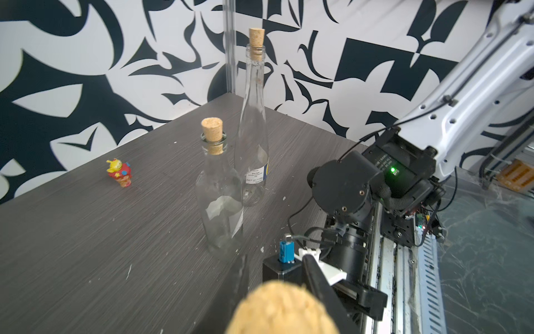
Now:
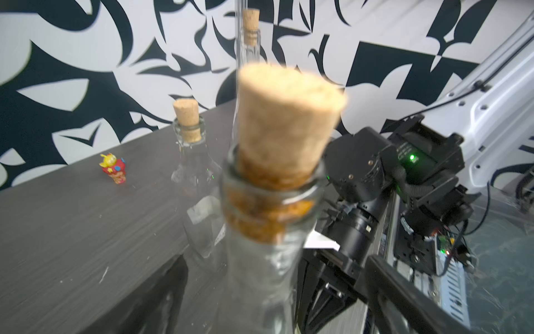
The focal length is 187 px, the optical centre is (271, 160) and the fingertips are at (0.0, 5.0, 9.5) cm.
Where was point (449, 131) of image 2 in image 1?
[424, 144]
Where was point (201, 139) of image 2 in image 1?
[223, 152]
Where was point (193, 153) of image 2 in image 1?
[215, 163]
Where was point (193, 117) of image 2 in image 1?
[219, 134]
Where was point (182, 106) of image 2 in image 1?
[210, 126]
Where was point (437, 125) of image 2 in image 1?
[413, 137]
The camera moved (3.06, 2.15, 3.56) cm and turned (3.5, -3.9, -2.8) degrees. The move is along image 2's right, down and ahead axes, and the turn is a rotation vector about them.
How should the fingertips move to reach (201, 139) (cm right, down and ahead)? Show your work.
Match in image 1: (223, 152)
Lens distortion: small
Without the rotation = (223, 152) rotated by (-3.5, 3.9, 2.8) degrees = (237, 161)
Disparity in x = 237 − 201 = 36 px
Pixels from centre = 237 − 271 = -34 px
Depth = (focal length × move right − pixels from centre × move ahead) / disparity = (187 × 3.06 − (-34) × 3.56) / 36 = (572.22 − (-121.04)) / 36 = 693.26 / 36 = 19.3 cm
Right of the camera ≈ -7.2 cm
Down from the camera ≈ -2.0 cm
From the fingertips = (right, down, depth) − fingertips = (-7.2, -2.0, 19.3) − (0.0, 5.0, 9.5) = (-7.2, -7.0, 9.8) cm
Between the fingers? no
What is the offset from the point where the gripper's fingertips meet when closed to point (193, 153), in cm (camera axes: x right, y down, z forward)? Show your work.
Match in image 1: (215, 163)
Lens distortion: small
Without the rotation = (215, 163) rotated by (-3.5, 3.9, 2.8) degrees = (228, 172)
Disparity in x = 228 − 193 = 35 px
Pixels from centre = 228 − 271 = -43 px
Depth = (focal length × move right − pixels from centre × move ahead) / disparity = (187 × 3.06 − (-43) × 3.56) / 35 = (572.22 − (-153.08)) / 35 = 725.3 / 35 = 20.7 cm
Right of the camera = (x − centre x) × depth / focal length = (193 − 271) × 20.7 / 187 = -8.6 cm
Down from the camera = (y − centre y) × depth / focal length = (153 − 160) × 20.7 / 187 = -0.8 cm
From the fingertips = (right, down, depth) − fingertips = (-8.6, -0.8, 20.7) − (0.0, 5.0, 9.5) = (-8.6, -5.8, 11.2) cm
Between the fingers? no
